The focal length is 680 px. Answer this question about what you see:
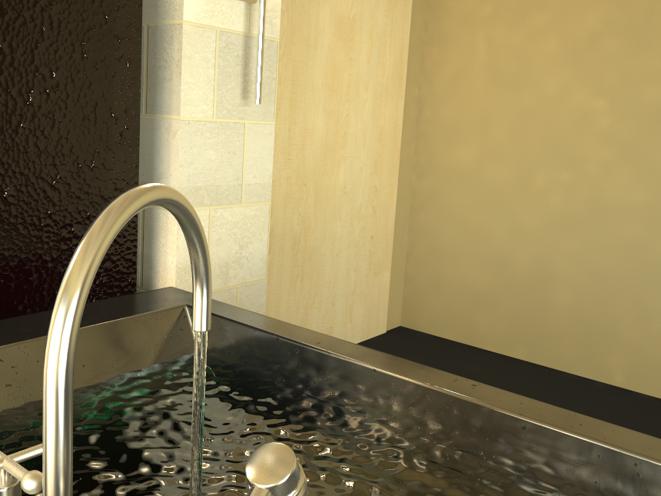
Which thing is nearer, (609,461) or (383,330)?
(609,461)

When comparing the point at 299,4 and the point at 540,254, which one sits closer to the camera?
the point at 299,4

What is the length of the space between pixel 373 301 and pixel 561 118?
145 cm

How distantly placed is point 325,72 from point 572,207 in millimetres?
1464

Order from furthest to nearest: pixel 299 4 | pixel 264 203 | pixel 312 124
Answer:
pixel 312 124
pixel 299 4
pixel 264 203

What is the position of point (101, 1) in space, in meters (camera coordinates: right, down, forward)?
(-0.67, -0.72, 1.97)

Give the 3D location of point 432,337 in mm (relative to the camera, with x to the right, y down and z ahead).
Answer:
(614, 536, 4119)

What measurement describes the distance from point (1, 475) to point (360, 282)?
3330 mm

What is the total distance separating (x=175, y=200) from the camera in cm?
61

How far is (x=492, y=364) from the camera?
371 cm

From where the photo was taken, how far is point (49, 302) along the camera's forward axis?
6.61 ft

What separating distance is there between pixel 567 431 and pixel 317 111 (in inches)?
92.5

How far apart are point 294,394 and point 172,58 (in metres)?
1.25

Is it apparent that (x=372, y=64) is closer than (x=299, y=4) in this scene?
No

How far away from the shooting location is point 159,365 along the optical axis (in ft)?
5.60

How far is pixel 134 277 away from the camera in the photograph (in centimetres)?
224

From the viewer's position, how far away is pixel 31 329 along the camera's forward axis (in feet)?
5.14

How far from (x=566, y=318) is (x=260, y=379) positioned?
2.44 meters

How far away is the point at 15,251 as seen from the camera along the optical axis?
191 centimetres

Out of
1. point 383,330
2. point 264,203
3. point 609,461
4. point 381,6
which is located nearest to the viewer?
point 609,461

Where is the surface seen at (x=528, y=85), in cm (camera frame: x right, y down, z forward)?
(106, -87, 361)

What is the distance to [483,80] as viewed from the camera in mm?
3763

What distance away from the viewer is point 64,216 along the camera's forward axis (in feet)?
6.57
